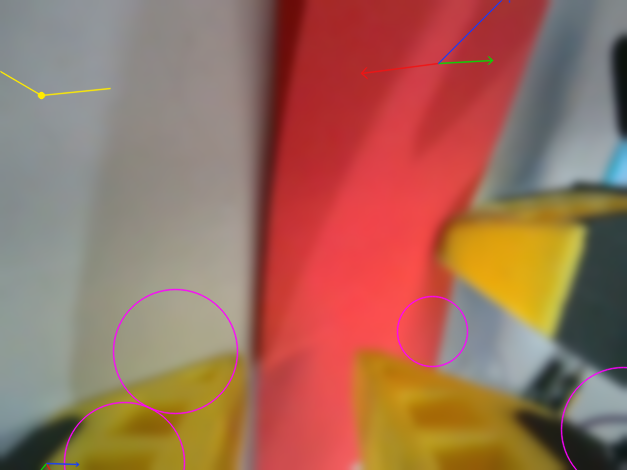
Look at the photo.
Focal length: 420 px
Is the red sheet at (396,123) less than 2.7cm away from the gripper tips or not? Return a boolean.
False
